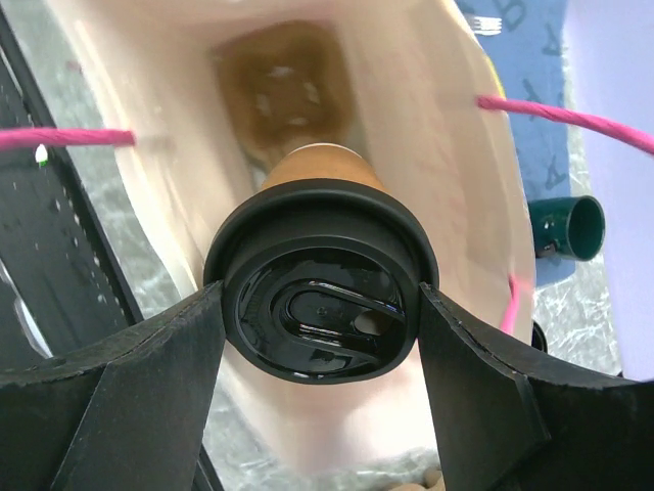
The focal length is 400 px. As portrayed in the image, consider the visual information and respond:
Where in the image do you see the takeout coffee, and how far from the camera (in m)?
(312, 169), 0.161 m

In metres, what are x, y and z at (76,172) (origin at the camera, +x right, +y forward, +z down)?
(-0.218, 0.335, -0.060)

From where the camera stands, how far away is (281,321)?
0.469ft

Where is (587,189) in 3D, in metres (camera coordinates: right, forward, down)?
(0.432, 0.681, -0.092)

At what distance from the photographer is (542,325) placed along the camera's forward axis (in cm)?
64.0

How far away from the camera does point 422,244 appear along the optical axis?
0.140 m

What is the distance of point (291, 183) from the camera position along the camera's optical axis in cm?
13.5

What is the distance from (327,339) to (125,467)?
0.079 m

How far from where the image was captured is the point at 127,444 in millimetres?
77

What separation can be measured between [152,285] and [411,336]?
29.7cm

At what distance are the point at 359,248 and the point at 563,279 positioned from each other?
2.136ft

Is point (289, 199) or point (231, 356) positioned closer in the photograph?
point (289, 199)

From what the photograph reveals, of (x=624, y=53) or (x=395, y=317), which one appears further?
(x=624, y=53)

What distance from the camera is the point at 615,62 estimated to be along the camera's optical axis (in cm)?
59.7

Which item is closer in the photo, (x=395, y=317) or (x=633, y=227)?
(x=395, y=317)

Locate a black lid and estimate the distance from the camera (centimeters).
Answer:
(322, 307), 14.3 centimeters

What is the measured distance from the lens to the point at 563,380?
0.063m

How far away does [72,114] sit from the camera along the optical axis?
0.331 m

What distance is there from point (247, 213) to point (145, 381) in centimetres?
6.4

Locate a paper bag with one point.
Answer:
(429,113)
